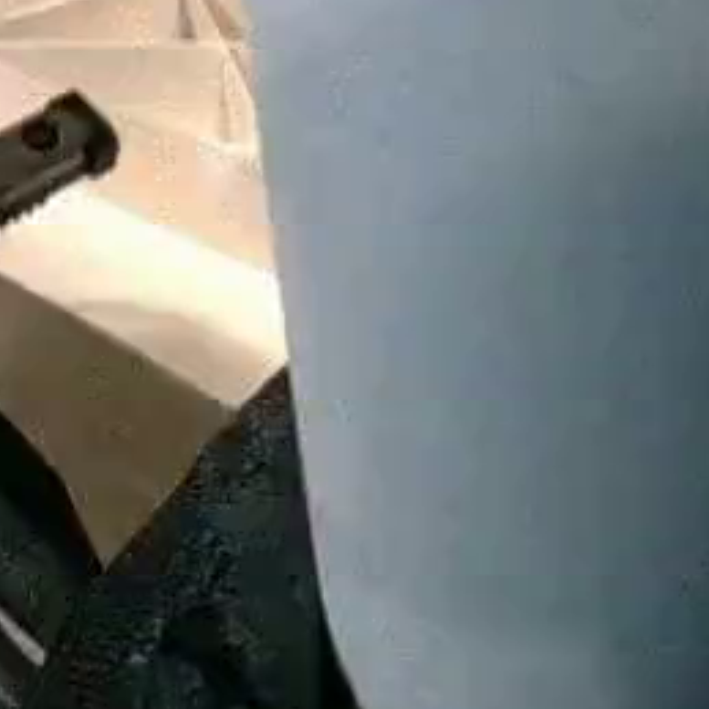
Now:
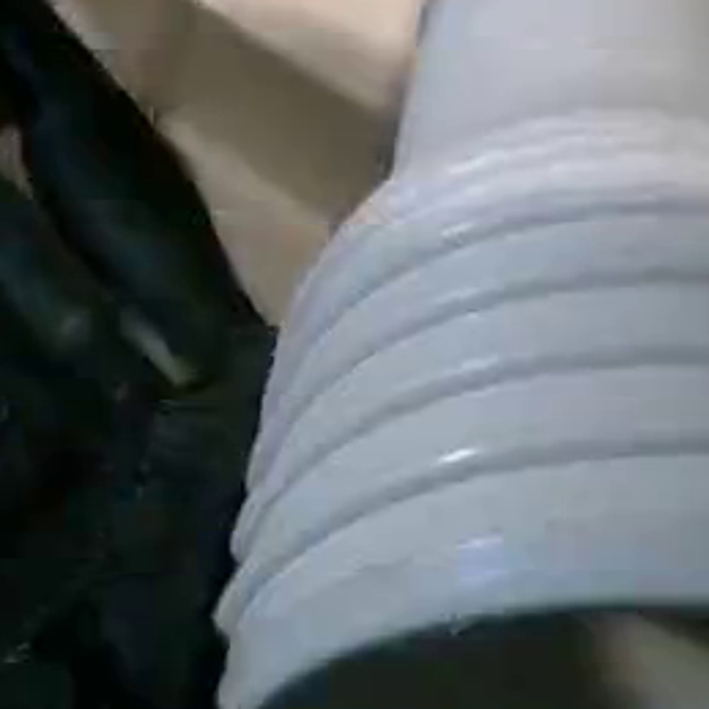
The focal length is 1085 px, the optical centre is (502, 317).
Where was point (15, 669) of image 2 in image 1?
on the gripper
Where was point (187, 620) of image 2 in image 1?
on the gripper
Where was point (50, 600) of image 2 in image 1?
on the gripper
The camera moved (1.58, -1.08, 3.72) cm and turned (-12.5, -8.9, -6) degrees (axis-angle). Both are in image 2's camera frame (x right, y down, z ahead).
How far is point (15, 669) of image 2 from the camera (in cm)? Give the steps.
Match in image 1: it moves with the camera, so can't triangulate
Depth by eye ~ 6.3 cm
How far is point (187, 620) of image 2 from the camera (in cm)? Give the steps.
Match in image 1: it moves with the camera, so can't triangulate
Depth by eye ~ 6.8 cm
